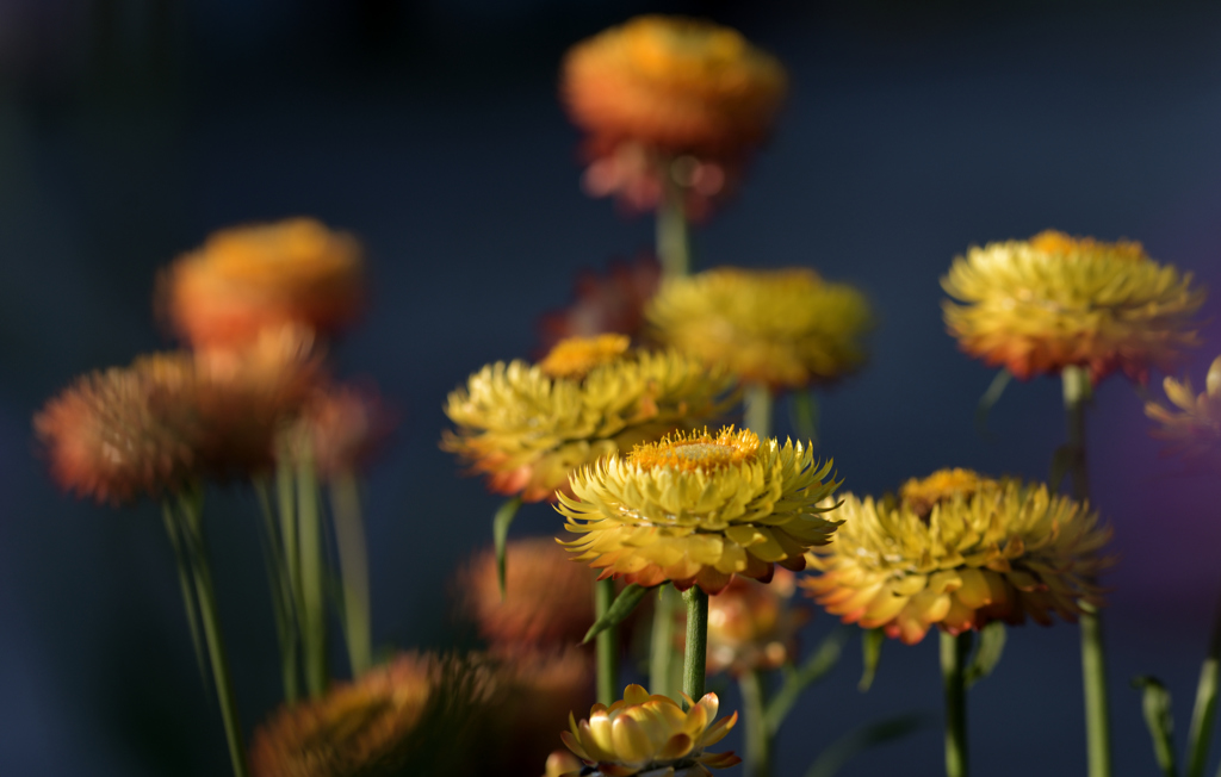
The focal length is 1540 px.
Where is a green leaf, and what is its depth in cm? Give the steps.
Position in the image: (503, 534)
Edges: (501, 598), (508, 499)
Span in the image = √((508 − 501)² + (598 − 499)²) = 99 px
Real span ≈ 1.7 cm
Depth = focal length × real span / span in the image = 1540 × 1.7 / 99 = 26.4 cm
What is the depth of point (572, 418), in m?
0.265
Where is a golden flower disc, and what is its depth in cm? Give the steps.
Position in the image: (961, 561)
Edges: (803, 580), (1108, 539)
Span in the image = √((1108 − 803)² + (580 − 539)²) = 308 px
Real span ≈ 5.0 cm
Depth = focal length × real span / span in the image = 1540 × 5.0 / 308 = 25.0 cm
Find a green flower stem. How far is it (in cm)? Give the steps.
Position in the image: (311, 576)
Edges: (307, 459), (316, 695)
Span in the image = √((316 − 307)² + (695 − 459)²) = 236 px
Real span ≈ 5.4 cm
Depth = focal length × real span / span in the image = 1540 × 5.4 / 236 = 35.2 cm
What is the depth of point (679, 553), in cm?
22.3
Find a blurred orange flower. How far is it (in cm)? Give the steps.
Position in the image: (262, 281)
Edges: (157, 302), (360, 265)
Span in the image = √((360 − 157)² + (302 − 265)²) = 206 px
Real span ≈ 4.8 cm
Depth = focal length × real span / span in the image = 1540 × 4.8 / 206 = 35.9 cm
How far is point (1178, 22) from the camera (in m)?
0.473
